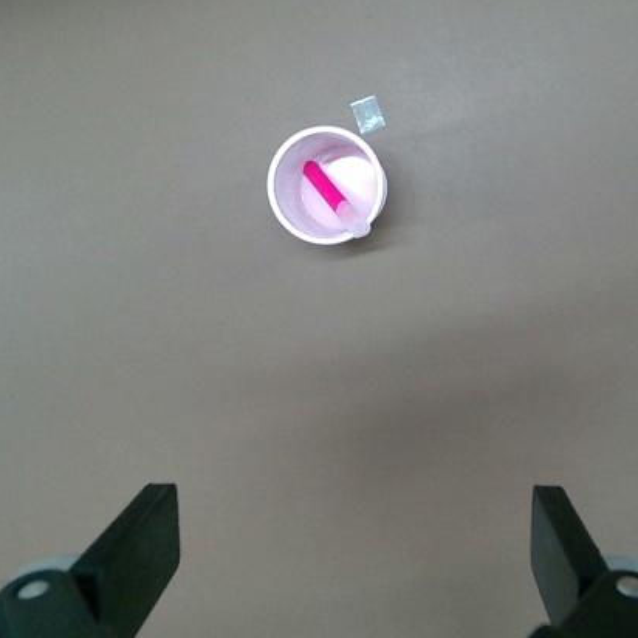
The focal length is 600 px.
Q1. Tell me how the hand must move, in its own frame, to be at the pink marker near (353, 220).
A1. left: 0.022 m, up: 0.076 m, forward: 0.313 m

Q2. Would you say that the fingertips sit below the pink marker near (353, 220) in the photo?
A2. yes

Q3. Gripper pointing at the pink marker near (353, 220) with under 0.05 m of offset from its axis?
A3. no

